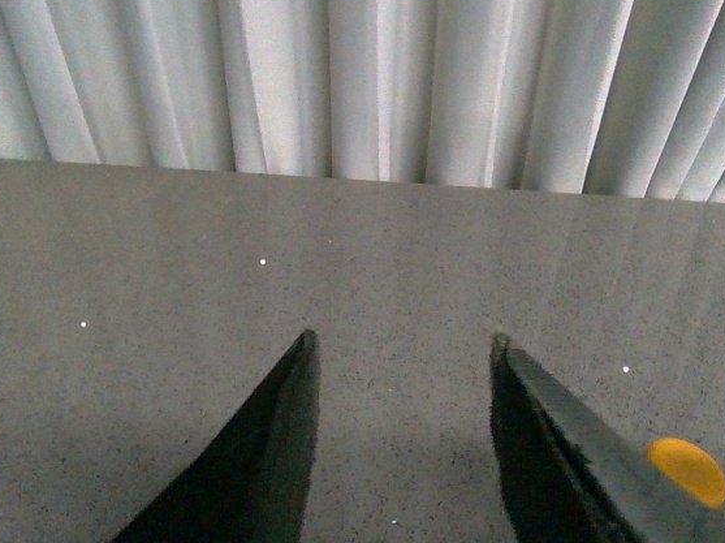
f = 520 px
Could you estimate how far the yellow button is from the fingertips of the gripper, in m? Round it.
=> 0.26m
